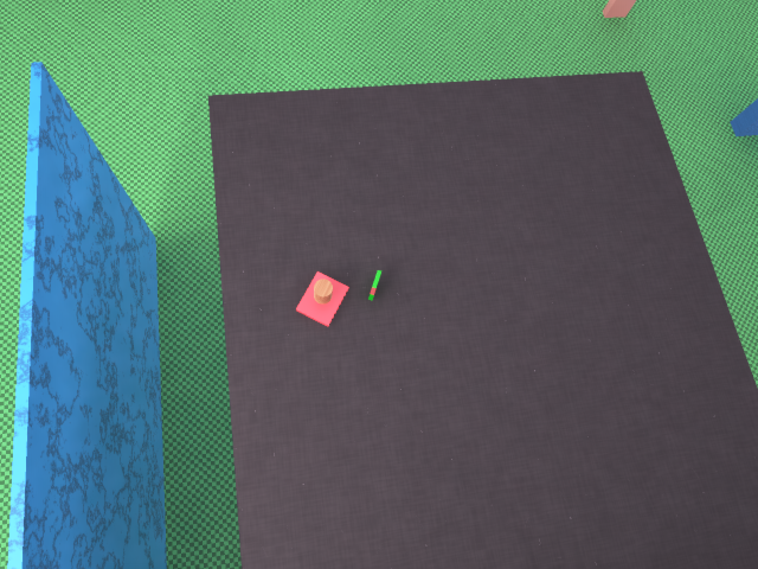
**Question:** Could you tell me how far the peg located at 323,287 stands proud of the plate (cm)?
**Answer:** 5.1 centimetres

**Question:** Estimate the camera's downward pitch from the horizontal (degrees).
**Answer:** 70°

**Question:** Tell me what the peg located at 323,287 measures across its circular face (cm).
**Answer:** 3.7 centimetres

